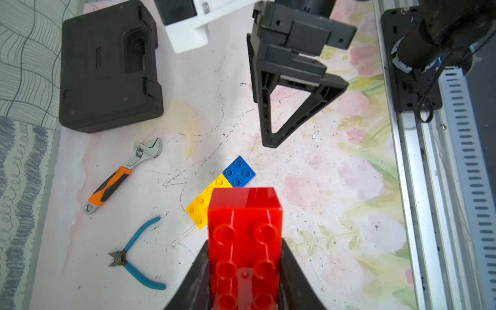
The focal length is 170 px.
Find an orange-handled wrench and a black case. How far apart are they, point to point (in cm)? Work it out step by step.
Orange-handled wrench: pixel (147, 151), depth ~ 35.4 cm
Black case: pixel (111, 89), depth ~ 32.7 cm
Offset in the image plane ~ 12.1 cm
Depth offset = 35.4 - 32.7 = 2.7 cm
Distance = sqrt(offset in the image plane**2 + depth offset**2) = sqrt(12.1**2 + 2.7**2) = 12.4 cm
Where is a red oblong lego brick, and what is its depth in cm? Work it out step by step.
Location: (245, 211)
Edge pixels: (209, 248), (280, 248)
Size in pixels = 280 - 209 = 71 px
True size ~ 3.1 cm
Depth = focal length * true size / size in pixels = 170 * 3.1 / 71 = 7.4 cm
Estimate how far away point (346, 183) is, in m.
0.31
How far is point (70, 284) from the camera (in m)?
0.34
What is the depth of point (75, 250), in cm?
35.0
